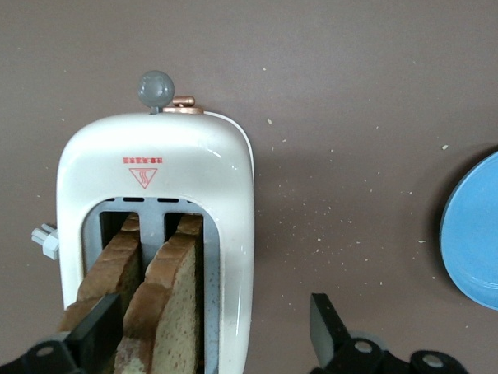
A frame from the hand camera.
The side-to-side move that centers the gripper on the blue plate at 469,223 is 27 centimeters right.
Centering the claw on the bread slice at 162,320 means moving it 3 centimeters left and 1 centimeter down.
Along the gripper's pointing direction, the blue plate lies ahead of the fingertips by 20 centimeters.
